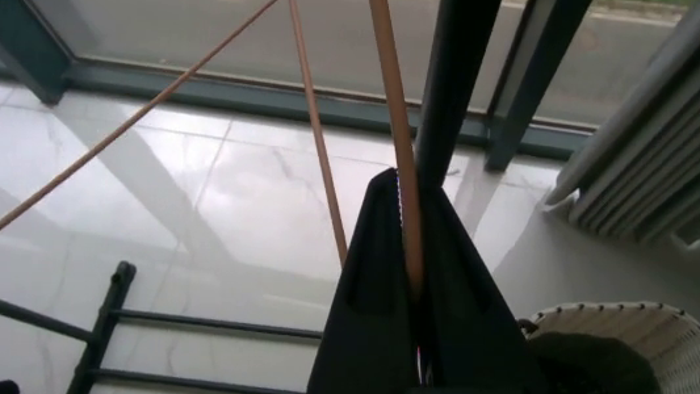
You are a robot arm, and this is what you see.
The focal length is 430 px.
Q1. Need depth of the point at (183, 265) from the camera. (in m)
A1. 1.152 m.

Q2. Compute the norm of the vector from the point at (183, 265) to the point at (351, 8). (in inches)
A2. 31.3 in.

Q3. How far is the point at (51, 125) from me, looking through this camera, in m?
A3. 1.364 m.

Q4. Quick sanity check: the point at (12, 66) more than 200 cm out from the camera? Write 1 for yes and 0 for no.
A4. 0

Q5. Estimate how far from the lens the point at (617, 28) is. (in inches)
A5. 35.5 in.

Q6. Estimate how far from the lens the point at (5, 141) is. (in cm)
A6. 134.6 cm.

